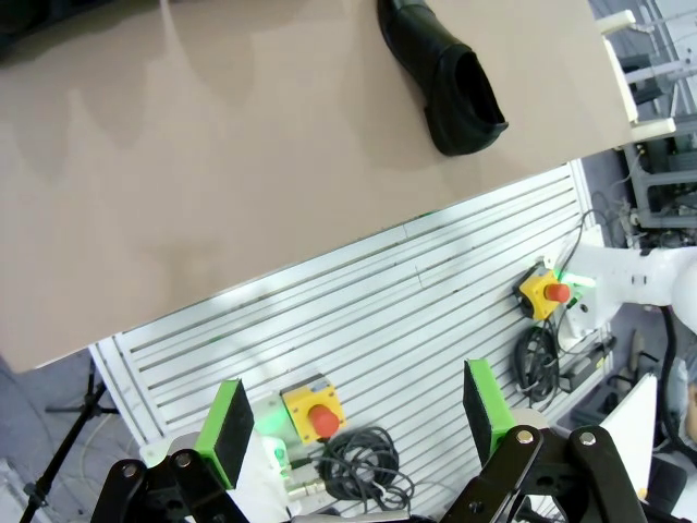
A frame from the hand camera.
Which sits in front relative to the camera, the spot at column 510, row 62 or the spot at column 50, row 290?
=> the spot at column 50, row 290
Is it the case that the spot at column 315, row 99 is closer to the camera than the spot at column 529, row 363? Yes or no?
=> yes
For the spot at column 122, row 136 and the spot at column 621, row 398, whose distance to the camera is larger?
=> the spot at column 621, row 398
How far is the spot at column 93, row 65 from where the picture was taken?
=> 34 centimetres
